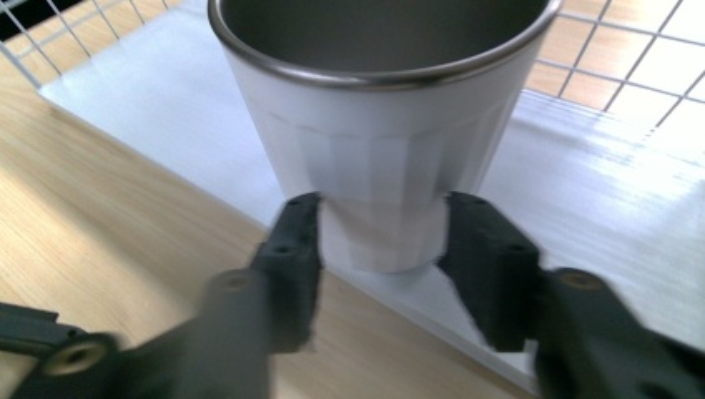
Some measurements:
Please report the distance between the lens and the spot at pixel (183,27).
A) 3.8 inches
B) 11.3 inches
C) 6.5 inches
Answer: B) 11.3 inches
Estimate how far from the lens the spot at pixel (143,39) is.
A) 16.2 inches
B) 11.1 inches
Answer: B) 11.1 inches
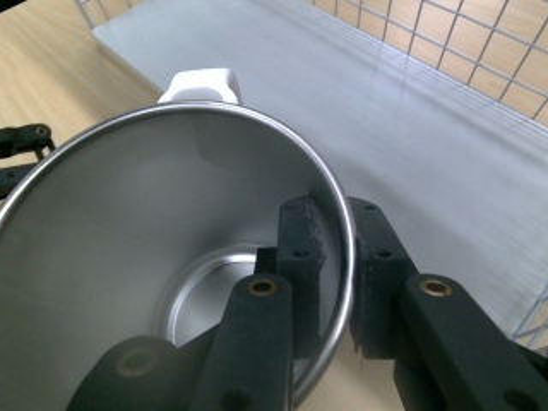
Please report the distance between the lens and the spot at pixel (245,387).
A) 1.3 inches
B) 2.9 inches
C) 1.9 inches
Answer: C) 1.9 inches
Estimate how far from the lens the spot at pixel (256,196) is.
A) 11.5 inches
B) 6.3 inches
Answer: B) 6.3 inches
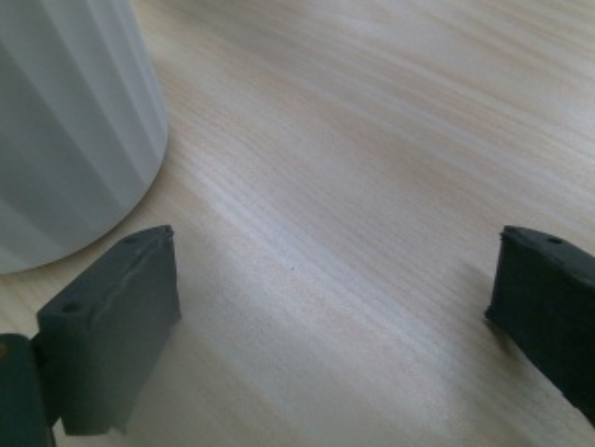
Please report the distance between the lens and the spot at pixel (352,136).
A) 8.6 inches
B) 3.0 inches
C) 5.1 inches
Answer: C) 5.1 inches
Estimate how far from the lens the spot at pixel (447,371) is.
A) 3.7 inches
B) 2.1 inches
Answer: A) 3.7 inches
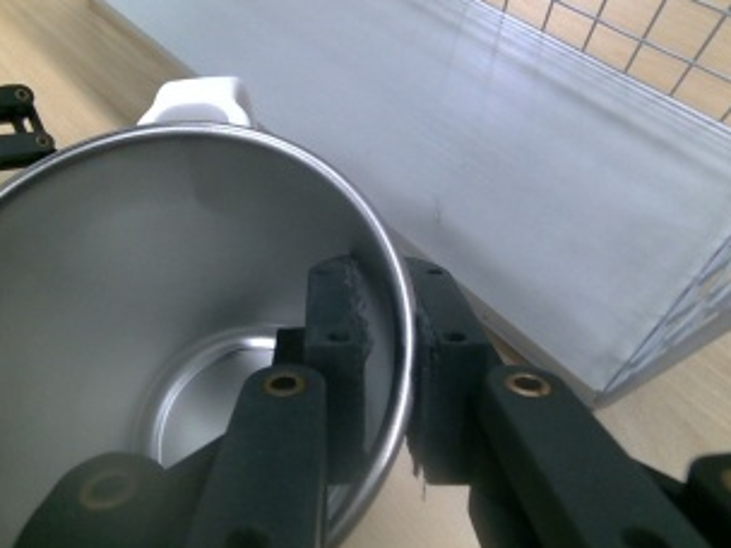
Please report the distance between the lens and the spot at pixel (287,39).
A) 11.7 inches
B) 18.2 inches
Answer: A) 11.7 inches
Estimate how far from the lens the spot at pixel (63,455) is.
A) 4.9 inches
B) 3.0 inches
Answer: A) 4.9 inches
